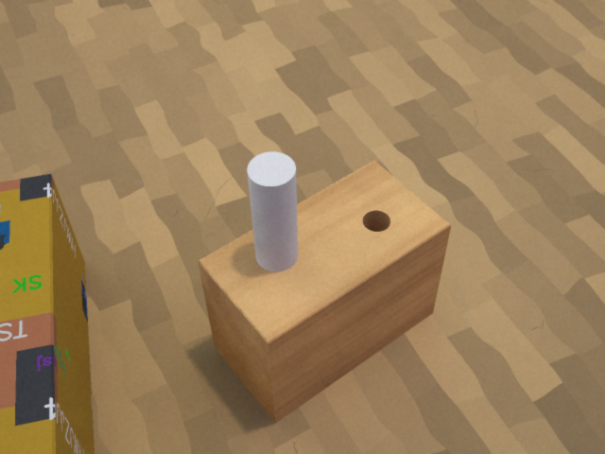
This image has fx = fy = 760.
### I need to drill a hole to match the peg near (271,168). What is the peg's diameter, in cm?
1.5 cm

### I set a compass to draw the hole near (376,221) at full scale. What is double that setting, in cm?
1.0 cm

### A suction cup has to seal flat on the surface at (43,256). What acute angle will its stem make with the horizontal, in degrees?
90°

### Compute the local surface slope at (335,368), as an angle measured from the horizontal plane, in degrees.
90°

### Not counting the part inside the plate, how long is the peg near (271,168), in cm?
4.3 cm

